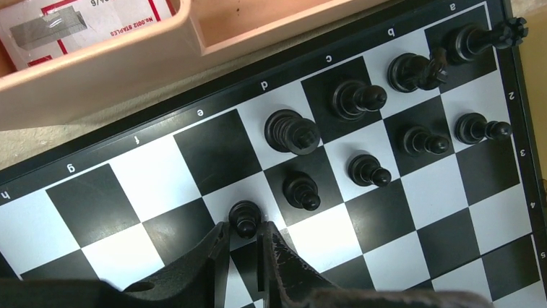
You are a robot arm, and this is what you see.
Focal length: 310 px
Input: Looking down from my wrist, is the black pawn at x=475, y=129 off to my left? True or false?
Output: False.
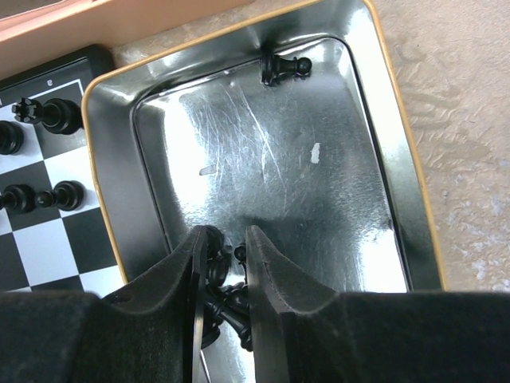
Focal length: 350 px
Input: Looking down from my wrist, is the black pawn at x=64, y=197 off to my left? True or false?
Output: True.
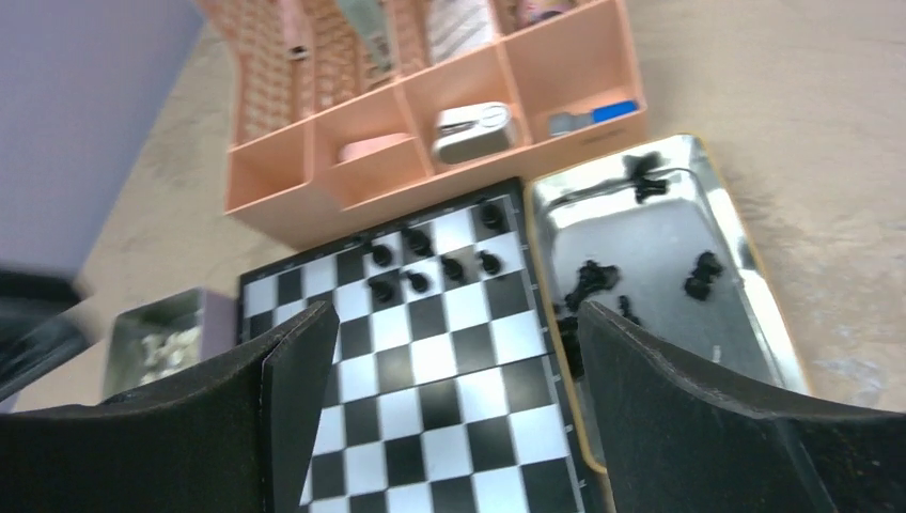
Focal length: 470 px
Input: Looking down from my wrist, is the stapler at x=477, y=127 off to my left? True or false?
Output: False.
